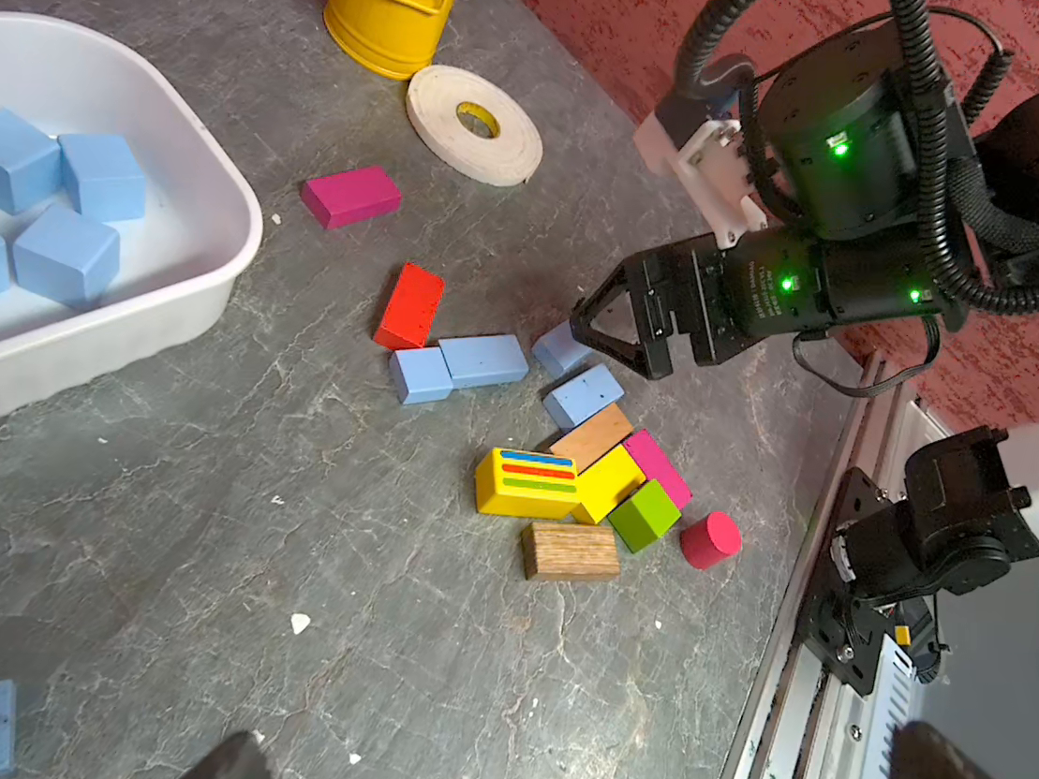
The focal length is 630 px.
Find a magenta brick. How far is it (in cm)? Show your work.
Pixel: (352, 197)
Opposite edges: (307, 207), (396, 188)
Apparent size = sqrt((396 - 307)^2 + (207 - 188)^2) = 91 px
Physical size ≈ 6.3 cm
Depth = focal length * physical size / apparent size = 630 * 6.3 / 91 = 43.6 cm
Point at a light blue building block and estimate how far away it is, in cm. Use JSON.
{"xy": [8, 161], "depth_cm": 30.1}
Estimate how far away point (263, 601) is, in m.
0.298
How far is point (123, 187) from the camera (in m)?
0.332
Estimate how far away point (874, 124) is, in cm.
25.0
